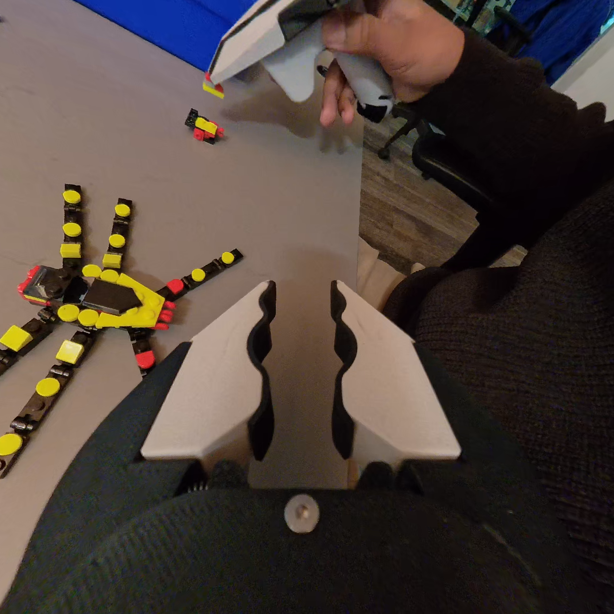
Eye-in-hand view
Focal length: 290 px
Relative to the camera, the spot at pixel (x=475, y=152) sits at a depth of 30 cm.
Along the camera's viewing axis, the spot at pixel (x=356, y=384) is 8 cm out.
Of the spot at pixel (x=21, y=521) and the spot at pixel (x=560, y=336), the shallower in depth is the spot at pixel (x=21, y=521).
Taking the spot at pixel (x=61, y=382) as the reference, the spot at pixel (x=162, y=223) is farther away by 7 cm.
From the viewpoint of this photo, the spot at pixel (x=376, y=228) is 152 cm away.
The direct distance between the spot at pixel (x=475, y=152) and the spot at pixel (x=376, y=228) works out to 125 cm.
